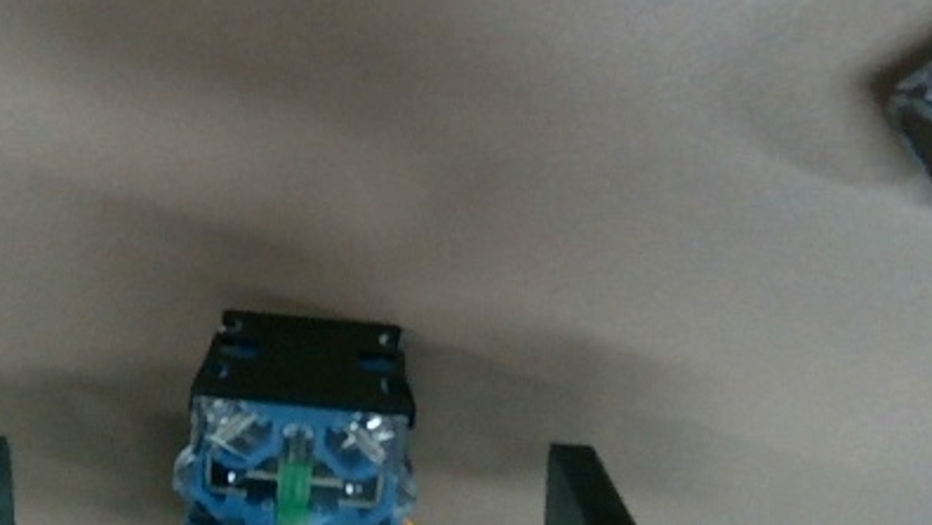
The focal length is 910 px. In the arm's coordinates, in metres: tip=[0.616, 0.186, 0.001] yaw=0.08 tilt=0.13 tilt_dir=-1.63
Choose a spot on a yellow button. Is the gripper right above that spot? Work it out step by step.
Yellow button: at (297, 464)
Going straight down, the gripper lands at: (287, 464)
Offset right in the picture ≈ 0.003 m
Offset up in the picture ≈ 0.015 m
Picture right, in the arm's axes = (cos(yaw), sin(yaw)) = (cos(0.08), sin(0.08)) = (0.997, 0.080)
Picture up, in the arm's axes = (-sin(yaw), cos(yaw)) = (-0.080, 0.997)
Move = offset right × picture right + offset up × picture up = 0.003 × (0.997, 0.080) + 0.015 × (-0.080, 0.997) = (0.002, 0.015) m
Goal = tip + move = (0.616, 0.186) + (0.002, 0.015) = (0.618, 0.201) m
Distance to move = √(0.002² + 0.015²) = 0.015 m
Lined up (within 0.02 m)? 0.015 < 0.02, so yes
